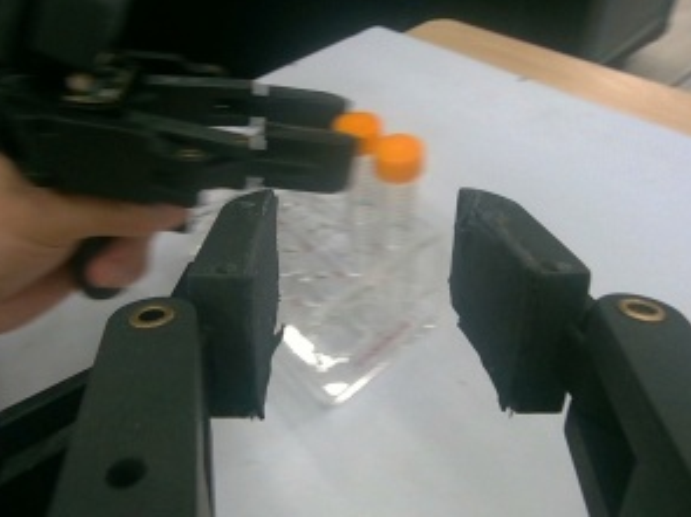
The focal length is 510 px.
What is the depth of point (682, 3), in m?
2.138
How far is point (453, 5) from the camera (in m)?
1.423
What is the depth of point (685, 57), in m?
1.823
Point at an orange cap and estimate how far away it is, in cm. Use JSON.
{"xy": [397, 148], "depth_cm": 20.7}
